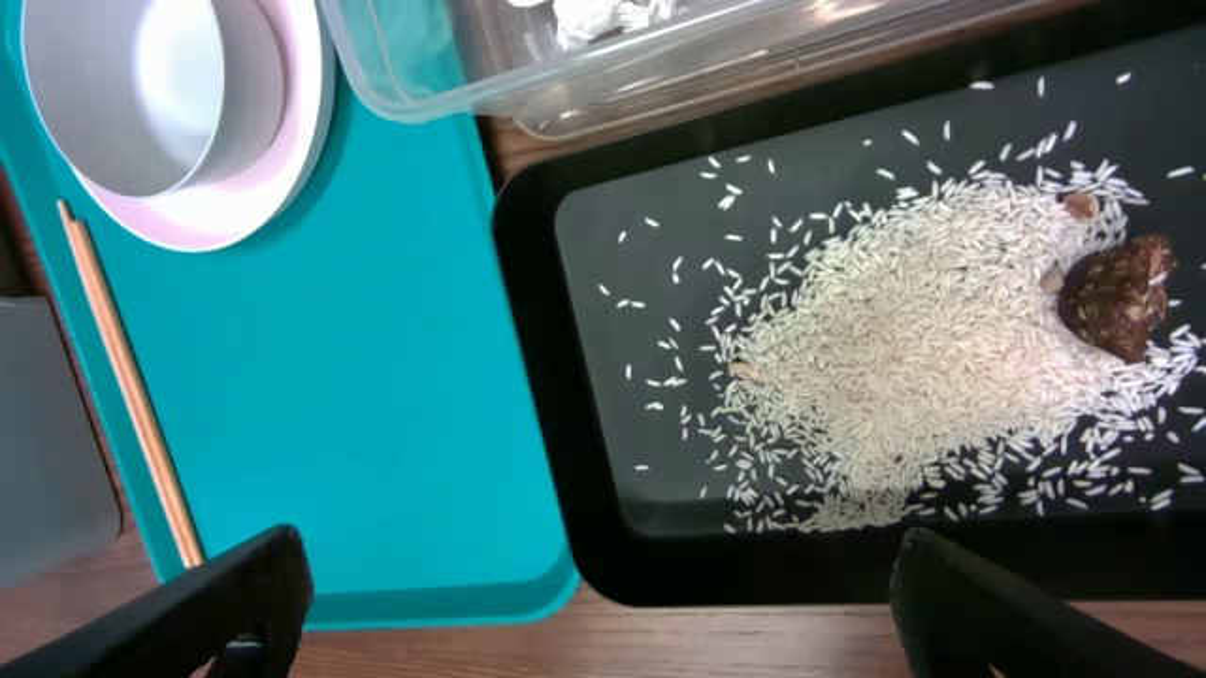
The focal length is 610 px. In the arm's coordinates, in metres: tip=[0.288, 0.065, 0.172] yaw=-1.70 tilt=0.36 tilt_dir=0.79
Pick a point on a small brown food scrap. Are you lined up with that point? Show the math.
Small brown food scrap: at (1116, 283)
Where the gripper would land: (720, 334)
Error right in the picture: about 0.126 m
Error up in the picture: about 0.030 m
Picture right, in the arm's axes = (cos(yaw), sin(yaw)) = (cos(-1.70), sin(-1.70)) = (-0.129, -0.992)
Picture up, in the arm's axes = (-sin(yaw), cos(yaw)) = (0.992, -0.129)
Move = error right * picture right + error up * picture up = 0.126 * (-0.129, -0.992) + 0.030 * (0.992, -0.129) = (0.014, -0.129) m
Target = tip + move = (0.288, 0.065) + (0.014, -0.129) = (0.302, -0.064) m
Distance to move = sqrt(0.014^2 + (-0.129)^2) = 0.130 m
Lined up (within 0.02 m)? 0.130 >= 0.02, so no
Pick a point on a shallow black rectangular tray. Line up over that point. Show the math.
Shallow black rectangular tray: at (1112, 554)
Where the gripper would land: (720, 334)
Error right in the picture: about 0.143 m
Error up in the picture: about -0.067 m
Picture right, in the arm's axes = (cos(yaw), sin(yaw)) = (cos(-1.70), sin(-1.70)) = (-0.129, -0.992)
Picture up, in the arm's axes = (-sin(yaw), cos(yaw)) = (0.992, -0.129)
Move = error right * picture right + error up * picture up = 0.143 * (-0.129, -0.992) + (-0.067) * (0.992, -0.129) = (-0.085, -0.133) m
Target = tip + move = (0.288, 0.065) + (-0.085, -0.133) = (0.203, -0.068) m
Distance to move = sqrt((-0.085)^2 + (-0.133)^2) = 0.158 m
Lined up already (within 0.02 m)? 0.158 >= 0.02, so no
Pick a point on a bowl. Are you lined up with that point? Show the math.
Bowl: at (153, 72)
Where the gripper would land: (720, 334)
Error right in the picture: about -0.297 m
Error up in the picture: about 0.122 m
Picture right, in the arm's axes = (cos(yaw), sin(yaw)) = (cos(-1.70), sin(-1.70)) = (-0.129, -0.992)
Picture up, in the arm's axes = (-sin(yaw), cos(yaw)) = (0.992, -0.129)
Move = error right * picture right + error up * picture up = -0.297 * (-0.129, -0.992) + 0.122 * (0.992, -0.129) = (0.159, 0.279) m
Target = tip + move = (0.288, 0.065) + (0.159, 0.279) = (0.447, 0.344) m
Distance to move = sqrt(0.159^2 + 0.279^2) = 0.321 m
Lined up (within 0.02 m)? 0.321 >= 0.02, so no
